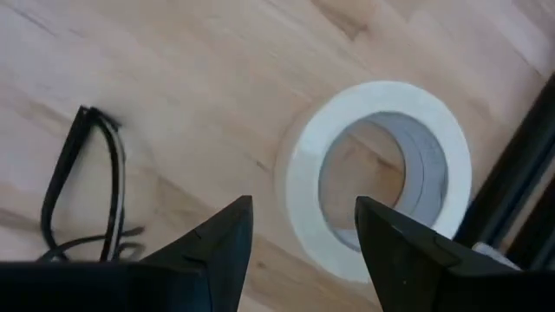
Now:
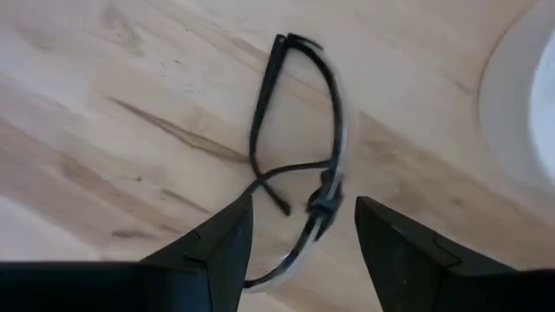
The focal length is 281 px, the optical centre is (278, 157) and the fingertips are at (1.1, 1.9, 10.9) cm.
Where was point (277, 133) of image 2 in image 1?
[79, 204]
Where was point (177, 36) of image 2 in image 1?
out of view
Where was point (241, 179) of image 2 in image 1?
[35, 250]
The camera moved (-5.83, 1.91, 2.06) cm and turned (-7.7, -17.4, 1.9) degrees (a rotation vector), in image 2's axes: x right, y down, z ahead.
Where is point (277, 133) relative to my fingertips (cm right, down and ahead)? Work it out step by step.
Match in image 1: (79, 204)
Lens distortion: small
With the camera's turn undone = (79, 204) rotated by (7.7, 17.4, -1.9) degrees = (190, 166)
Shift in x = 190 - 277 = -87 px
Pixels from centre = 190 - 278 = -88 px
Depth = (focal length · move right - pixels from centre · move ahead) / shift = (281 · (-5.83) - (-88) · 2.06) / (-87) = (-1638.23 - (-181.28)) / (-87) = -1456.95 / (-87) = 16.7 cm
Right of the camera = (x - centre x) · depth / focal length = (277 - 278) · 16.7 / 281 = -0.1 cm
Down from the camera = (y - centre y) · depth / focal length = (133 - 157) · 16.7 / 281 = -1.4 cm
From the fingertips = (right, down, depth) - fingertips = (-0.1, -1.4, 16.7) - (1.1, 1.9, 10.9) = (-1.2, -3.3, 5.8) cm
Would closing now pinch that exact spot? no
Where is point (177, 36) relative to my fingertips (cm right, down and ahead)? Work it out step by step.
Match in image 1: out of view, so can't triangulate
Depth by eye ≈ 16.1 cm
Right of the camera = (x - centre x) · depth / focal length = (177 - 278) · 16.1 / 281 = -5.8 cm
Down from the camera = (y - centre y) · depth / focal length = (36 - 157) · 16.1 / 281 = -6.9 cm
From the fingertips = (right, down, depth) - fingertips = (-5.8, -6.9, 16.1) - (1.1, 1.9, 10.9) = (-6.9, -8.8, 5.2) cm
Would closing now pinch that exact spot? no
